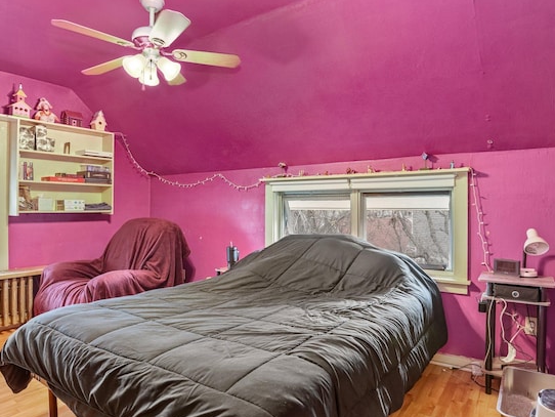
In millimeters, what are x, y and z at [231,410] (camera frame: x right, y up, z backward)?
(-132, -585, -1109)

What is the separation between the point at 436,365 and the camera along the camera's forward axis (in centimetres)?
294

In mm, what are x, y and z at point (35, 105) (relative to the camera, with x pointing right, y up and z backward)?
(-2463, 1053, -3946)

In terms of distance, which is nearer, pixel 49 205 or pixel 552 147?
pixel 552 147

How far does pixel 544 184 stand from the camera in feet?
8.53

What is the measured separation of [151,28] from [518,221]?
2702mm

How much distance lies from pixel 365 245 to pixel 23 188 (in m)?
3.40

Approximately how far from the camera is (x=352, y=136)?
317 cm

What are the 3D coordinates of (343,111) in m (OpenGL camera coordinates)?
(0.52, 0.76, -2.98)

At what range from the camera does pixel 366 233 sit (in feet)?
11.4

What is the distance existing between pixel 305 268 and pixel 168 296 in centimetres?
97

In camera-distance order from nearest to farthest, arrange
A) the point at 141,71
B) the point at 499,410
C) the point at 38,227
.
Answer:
the point at 499,410, the point at 141,71, the point at 38,227

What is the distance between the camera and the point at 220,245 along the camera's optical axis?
4.38 m

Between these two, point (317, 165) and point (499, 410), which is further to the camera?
point (317, 165)

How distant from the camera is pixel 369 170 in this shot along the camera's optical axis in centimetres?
328

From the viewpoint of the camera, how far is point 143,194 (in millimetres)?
4982

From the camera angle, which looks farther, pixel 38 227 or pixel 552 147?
pixel 38 227

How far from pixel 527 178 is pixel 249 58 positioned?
2.18 metres

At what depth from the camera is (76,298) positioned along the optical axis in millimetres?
3152

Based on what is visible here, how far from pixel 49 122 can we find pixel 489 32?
3933 mm

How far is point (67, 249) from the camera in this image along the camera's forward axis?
4.29 metres

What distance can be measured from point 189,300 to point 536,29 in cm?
245

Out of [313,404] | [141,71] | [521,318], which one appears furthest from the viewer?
[521,318]
